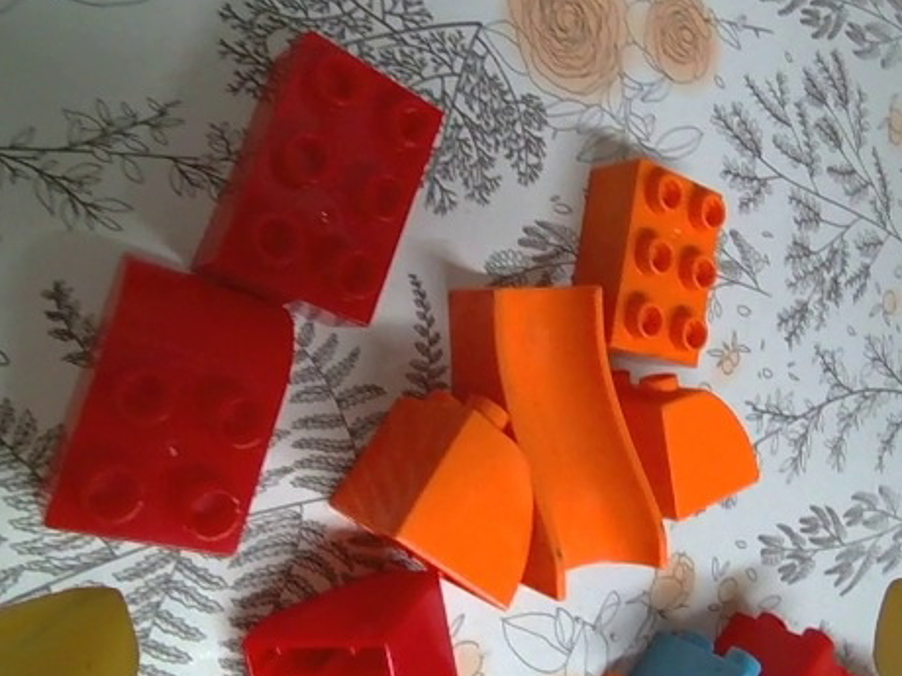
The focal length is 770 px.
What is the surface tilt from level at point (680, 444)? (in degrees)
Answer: 3
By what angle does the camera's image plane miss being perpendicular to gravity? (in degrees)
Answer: 31
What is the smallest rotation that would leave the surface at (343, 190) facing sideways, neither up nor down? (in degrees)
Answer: 87
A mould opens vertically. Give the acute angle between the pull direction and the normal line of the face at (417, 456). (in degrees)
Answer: 90
